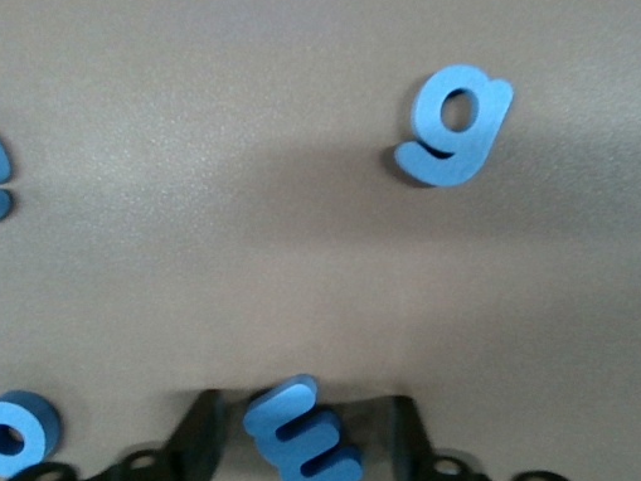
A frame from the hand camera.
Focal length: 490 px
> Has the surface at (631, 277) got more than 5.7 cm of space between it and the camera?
Yep.
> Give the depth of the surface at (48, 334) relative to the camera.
I'd say 15.4 cm.
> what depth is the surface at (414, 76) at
The camera is 13.8 cm from the surface at (414, 76).
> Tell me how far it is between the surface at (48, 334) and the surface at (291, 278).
About 7.9 cm.
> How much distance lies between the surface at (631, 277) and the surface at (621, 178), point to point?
Just about 3.0 cm.
